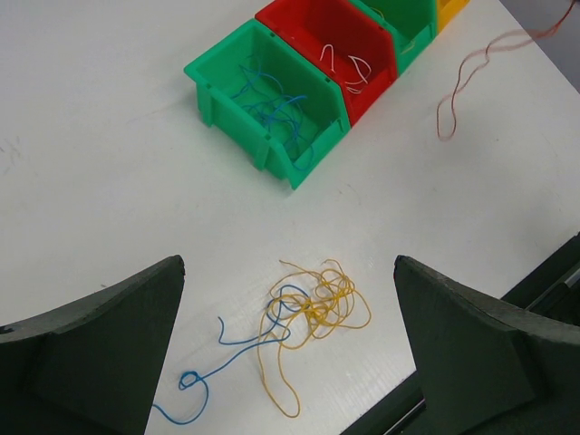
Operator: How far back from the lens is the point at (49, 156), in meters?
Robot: Depth: 0.411m.
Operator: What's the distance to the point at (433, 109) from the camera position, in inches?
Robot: I'd say 21.6in.
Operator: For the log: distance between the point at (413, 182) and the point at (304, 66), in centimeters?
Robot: Approximately 21.7cm.
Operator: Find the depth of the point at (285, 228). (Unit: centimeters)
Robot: 44.1cm.
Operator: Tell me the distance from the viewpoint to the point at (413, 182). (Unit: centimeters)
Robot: It's about 50.0cm away.
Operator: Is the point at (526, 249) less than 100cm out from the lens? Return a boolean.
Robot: True
